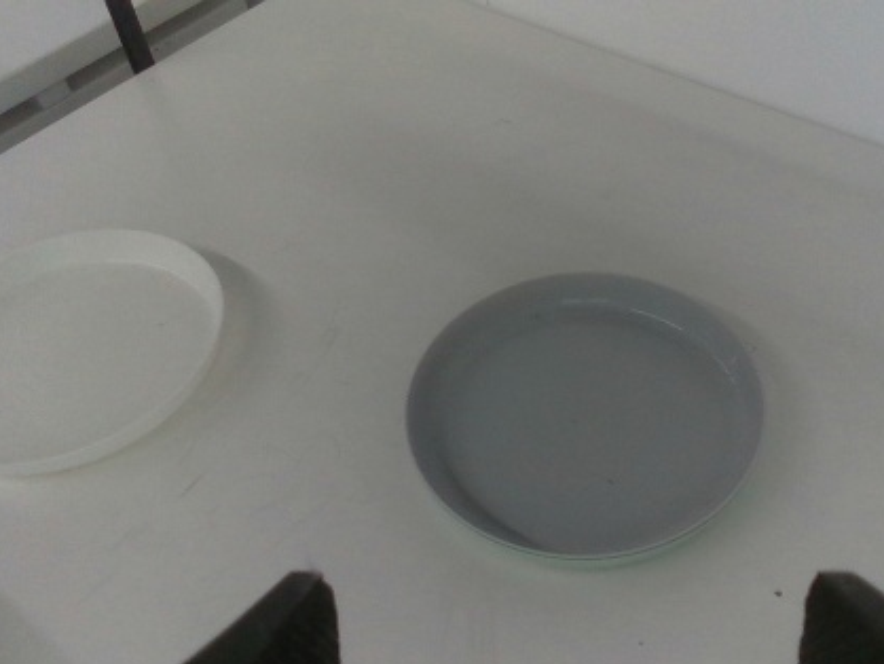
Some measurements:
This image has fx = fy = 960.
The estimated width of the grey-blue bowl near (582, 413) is 18.5 centimeters.
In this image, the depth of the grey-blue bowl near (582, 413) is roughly 51.1 centimeters.
